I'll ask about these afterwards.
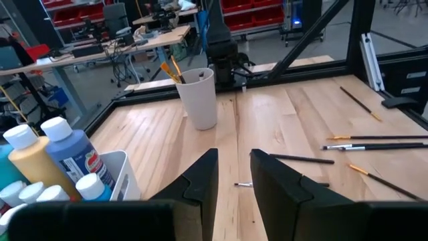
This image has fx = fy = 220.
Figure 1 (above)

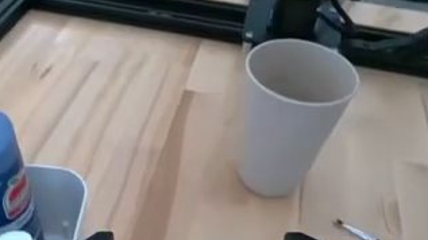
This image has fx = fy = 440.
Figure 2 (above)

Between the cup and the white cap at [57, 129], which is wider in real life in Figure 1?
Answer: cup
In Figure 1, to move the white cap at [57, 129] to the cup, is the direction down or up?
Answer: up
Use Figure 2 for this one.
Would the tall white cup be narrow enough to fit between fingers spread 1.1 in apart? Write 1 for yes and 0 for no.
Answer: 0
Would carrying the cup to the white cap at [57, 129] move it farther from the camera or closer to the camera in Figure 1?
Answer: closer
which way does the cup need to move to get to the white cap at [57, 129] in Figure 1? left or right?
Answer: left
